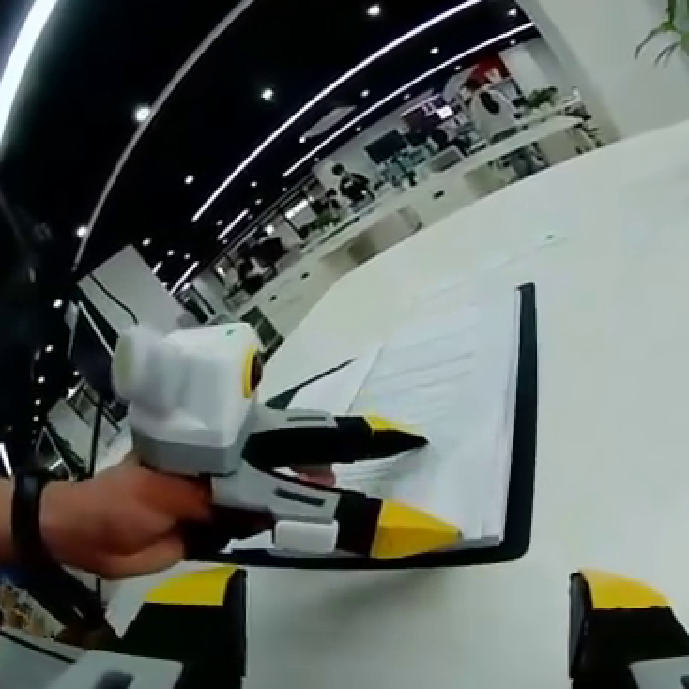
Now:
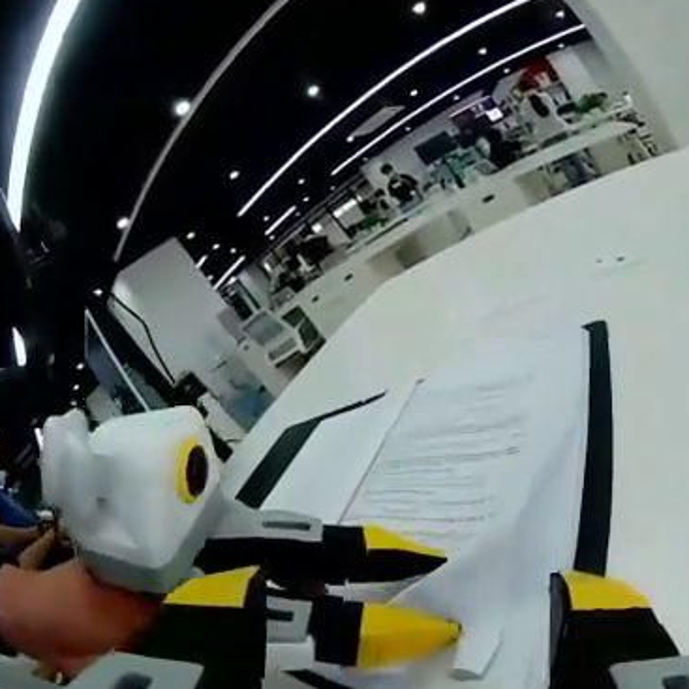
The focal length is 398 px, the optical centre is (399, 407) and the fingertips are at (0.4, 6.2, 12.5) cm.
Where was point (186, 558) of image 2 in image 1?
[240, 445]
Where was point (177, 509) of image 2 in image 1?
[239, 400]
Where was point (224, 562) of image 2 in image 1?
[257, 456]
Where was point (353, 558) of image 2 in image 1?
[361, 442]
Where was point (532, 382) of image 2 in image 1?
[476, 330]
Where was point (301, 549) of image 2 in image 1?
[320, 434]
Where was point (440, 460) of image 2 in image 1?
[405, 391]
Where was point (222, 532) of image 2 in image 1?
[259, 428]
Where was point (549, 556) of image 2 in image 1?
[493, 466]
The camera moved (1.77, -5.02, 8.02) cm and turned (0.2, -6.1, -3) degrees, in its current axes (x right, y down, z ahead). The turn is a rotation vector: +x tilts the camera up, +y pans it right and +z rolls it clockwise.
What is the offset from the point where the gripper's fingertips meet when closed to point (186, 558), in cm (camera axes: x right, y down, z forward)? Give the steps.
Match in image 1: (240, 445)
Lens distortion: too large to triangulate
Depth ≈ 14.4 cm
Right of the camera ≈ -9.1 cm
Down from the camera ≈ 6.5 cm
Offset = (right, down, depth) − fingertips = (-9.1, 6.5, 14.4) − (0.4, 6.2, 12.5) = (-9.5, 0.3, 1.9) cm
If I closed now, would that point be between the fingertips? no
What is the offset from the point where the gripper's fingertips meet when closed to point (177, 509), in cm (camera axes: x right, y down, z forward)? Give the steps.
Match in image 1: (239, 400)
Lens distortion: too large to triangulate
Depth ≈ 13.8 cm
Right of the camera ≈ -8.9 cm
Down from the camera ≈ 4.1 cm
Offset = (right, down, depth) − fingertips = (-8.9, 4.1, 13.8) − (0.4, 6.2, 12.5) = (-9.3, -2.1, 1.3) cm
If I closed now, would that point be between the fingertips? no
